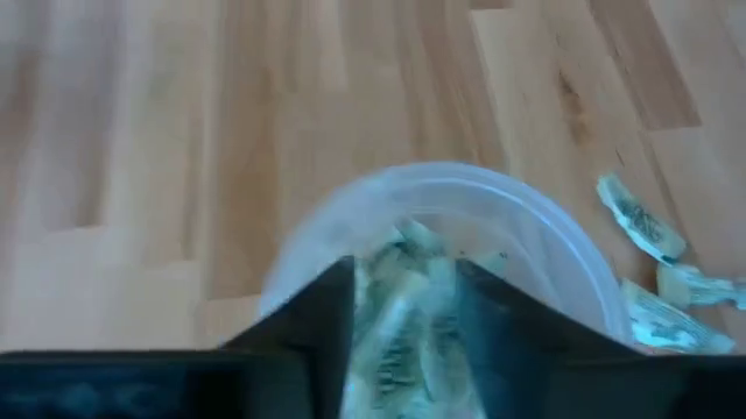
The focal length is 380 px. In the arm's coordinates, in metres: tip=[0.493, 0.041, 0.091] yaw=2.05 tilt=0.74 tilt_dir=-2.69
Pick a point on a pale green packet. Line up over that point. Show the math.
Pale green packet: at (651, 233)
Going straight down, the gripper lands at: (393, 316)
Gap right in the image ≈ 0.142 m
Gap up in the image ≈ 0.042 m
Image right, in the arm's axes = (cos(yaw), sin(yaw)) = (cos(2.05), sin(2.05)) = (-0.461, 0.887)
Image up, in the arm's axes = (-sin(yaw), cos(yaw)) = (-0.887, -0.461)
Move = gap right × image right + gap up × image up = 0.142 × (-0.461, 0.887) + 0.042 × (-0.887, -0.461) = (-0.103, 0.107) m
Goal = tip + move = (0.493, 0.041) + (-0.103, 0.107) = (0.390, 0.148) m
Length of the move = √((-0.103)² + 0.107²) = 0.149 m
Lined up to begin with (within 0.02 m)? 0.149 ≥ 0.02, so no
